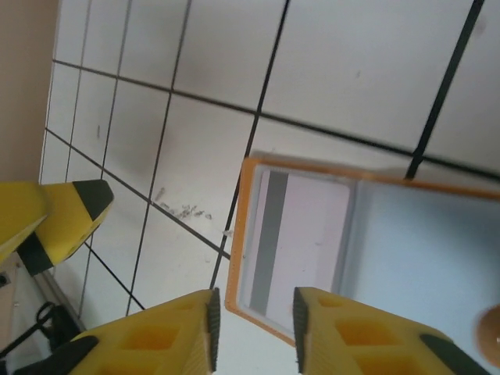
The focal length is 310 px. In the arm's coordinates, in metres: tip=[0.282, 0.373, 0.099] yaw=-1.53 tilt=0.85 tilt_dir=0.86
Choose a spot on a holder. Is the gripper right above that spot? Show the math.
Holder: pixel (375, 234)
Where the gripper would land: (354, 268)
Error right in the image ≈ 0.012 m
Error up in the image ≈ 0.017 m
Image right, in the arm's axes = (cos(yaw), sin(yaw)) = (cos(-1.53), sin(-1.53)) = (0.041, -0.999)
Image up, in the arm's axes = (-sin(yaw), cos(yaw)) = (0.999, 0.041)
Move = error right * image right + error up * image up = 0.012 * (0.041, -0.999) + 0.017 * (0.999, 0.041) = (0.017, -0.011) m
Target = tip + move = (0.282, 0.373) + (0.017, -0.011) = (0.299, 0.362) m
Length of the move = sqrt(0.017^2 + (-0.011)^2) = 0.02025 m
Lined up (within 0.02 m)? 0.02025 >= 0.02, so no
